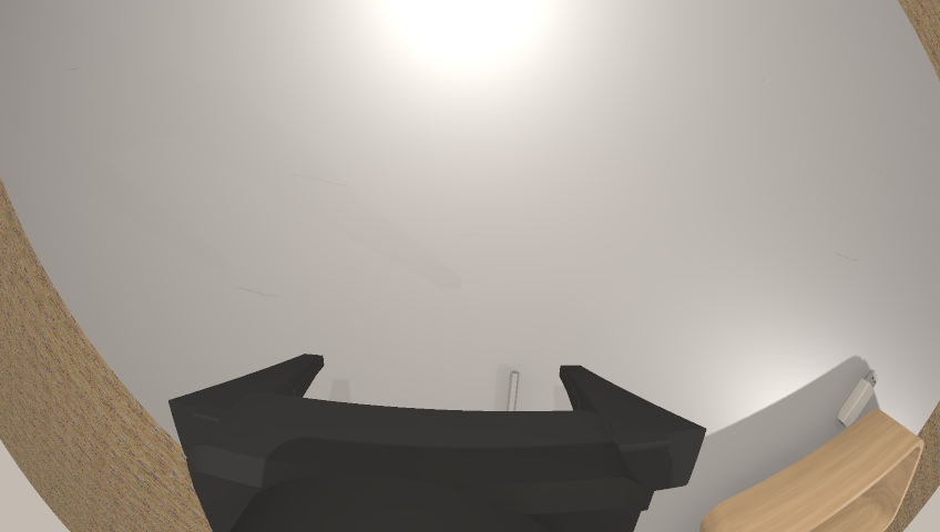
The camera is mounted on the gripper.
Tell me the sideways offset of the driver bit relative to the end effector. Use mm.
=> 31 to the right
Tell me the sideways offset of the bin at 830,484 relative to the end effector. Use mm.
=> 240 to the right
Tell me the sideways offset of the spot at 789,39 relative to the end effector. Use mm.
=> 179 to the right
Tell me the sideways offset of the plug relative to the end effector. Use mm.
=> 270 to the right
Tell me the sideways offset of the spot at 259,200 relative to the end effector. Use mm.
=> 85 to the left
Tell me the sideways offset of the spot at 186,354 relative to the end effector. Use mm.
=> 150 to the left
